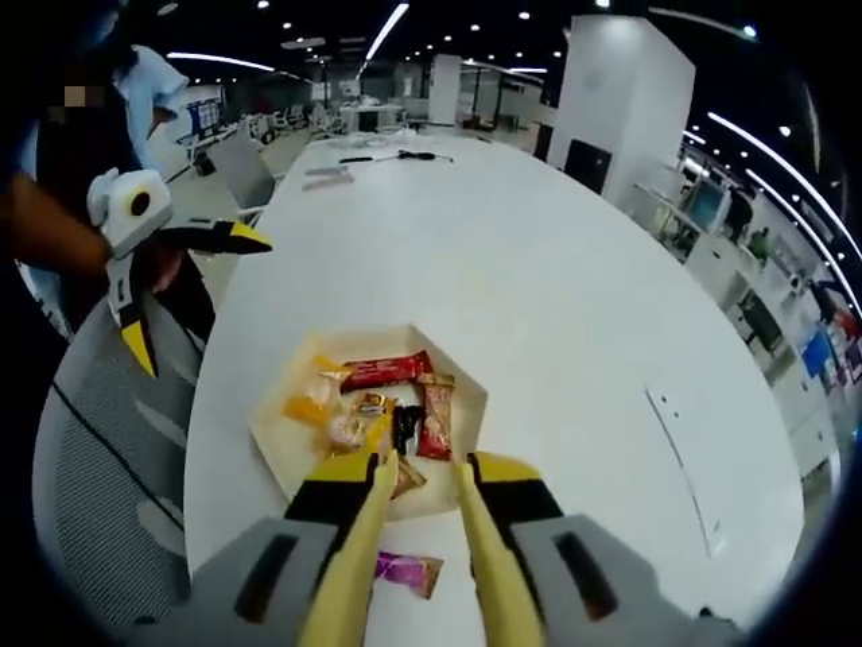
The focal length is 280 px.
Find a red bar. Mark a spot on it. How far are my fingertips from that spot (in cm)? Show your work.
Where the fingertips would meet: pixel (448, 445), depth: about 12.8 cm
Red bar: pixel (385, 368), depth: about 27.8 cm
Ahead = object depth - fingertip depth = 27.8 - 12.8 = 15.0 cm
Right of the fingertips: about -5.1 cm
Down from the fingertips: about -1.7 cm
Straight-line distance = sqrt(ahead^2 + right^2 + down^2) = sqrt(15.0^2 + (-5.1)^2 + (-1.7)^2) = 15.9 cm
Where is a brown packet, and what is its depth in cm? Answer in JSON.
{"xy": [406, 476], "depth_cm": 20.8}
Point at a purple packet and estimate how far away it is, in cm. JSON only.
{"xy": [406, 573], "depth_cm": 15.3}
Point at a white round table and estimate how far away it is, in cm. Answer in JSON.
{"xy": [565, 298], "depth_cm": 41.1}
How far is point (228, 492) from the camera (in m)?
0.186
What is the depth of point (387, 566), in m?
0.155
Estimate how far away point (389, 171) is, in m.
0.765
